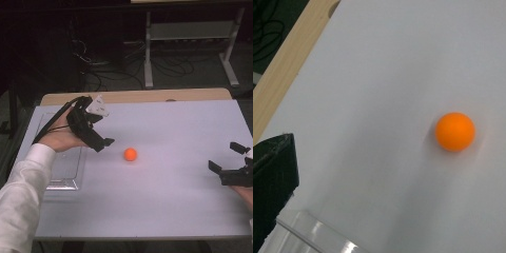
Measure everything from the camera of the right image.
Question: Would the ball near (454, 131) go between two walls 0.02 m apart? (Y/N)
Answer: N

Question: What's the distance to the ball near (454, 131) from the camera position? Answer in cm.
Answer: around 22.5 cm

